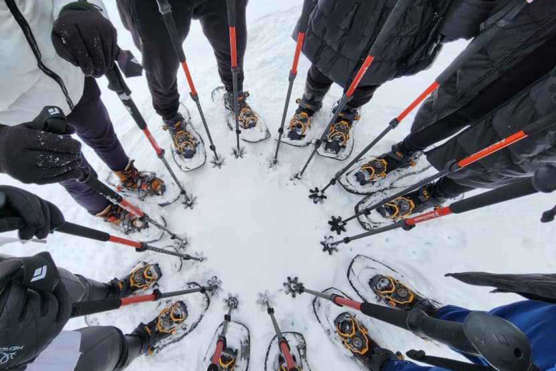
Work out whether the black glove at 7,325 or the snow pants at 182,15 is the more distant one.
The snow pants lie farther out.
Work out whether point 236,175 or point 26,275 is the more distant one.
Point 236,175 lies farther out.
What depth would a depth sensor at the camera report for the black boot at 413,202? A rough figure will do.
Its depth is about 1144 mm.
Find the depth of point 524,237. A rough figure will do.
I'd estimate 1134 mm.
How far does the camera sit from point 238,227? A rough figure will do.
Roughly 1204 mm.
What's the as-the-crow-flies distance from the black glove at 7,325 to the snow pants at 182,15? A rough figure will do.
roughly 837 mm
How much distance lies between the black boot at 413,202 and point 524,237, point to point? A rough figure will do.
It comes to 412 mm.
